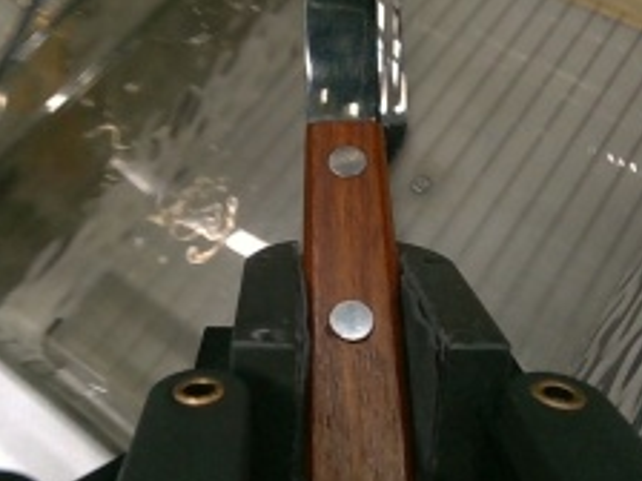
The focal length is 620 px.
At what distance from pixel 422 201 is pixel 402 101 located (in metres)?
0.044

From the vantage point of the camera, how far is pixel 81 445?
0.193 meters

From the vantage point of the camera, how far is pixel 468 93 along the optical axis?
24.8cm

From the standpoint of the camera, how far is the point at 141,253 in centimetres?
22.0

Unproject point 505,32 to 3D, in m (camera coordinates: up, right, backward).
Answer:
(0.085, 0.075, -0.261)

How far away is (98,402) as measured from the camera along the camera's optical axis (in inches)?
7.83

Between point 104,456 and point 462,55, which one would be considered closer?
point 104,456

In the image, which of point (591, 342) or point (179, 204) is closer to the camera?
point (591, 342)

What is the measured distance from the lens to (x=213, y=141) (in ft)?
0.782

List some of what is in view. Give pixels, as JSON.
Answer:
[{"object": "knife", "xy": [348, 333]}]

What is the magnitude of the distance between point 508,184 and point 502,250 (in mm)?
26

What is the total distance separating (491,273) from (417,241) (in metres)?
0.027

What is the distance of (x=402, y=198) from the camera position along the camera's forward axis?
22.8 centimetres

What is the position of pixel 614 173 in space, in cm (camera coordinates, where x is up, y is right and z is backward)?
(2.4, 10.6, -23.2)

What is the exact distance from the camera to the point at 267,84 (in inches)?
9.82

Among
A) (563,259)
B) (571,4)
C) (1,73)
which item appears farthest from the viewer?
(571,4)

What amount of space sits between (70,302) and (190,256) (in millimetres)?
45

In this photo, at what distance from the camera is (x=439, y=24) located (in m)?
0.263
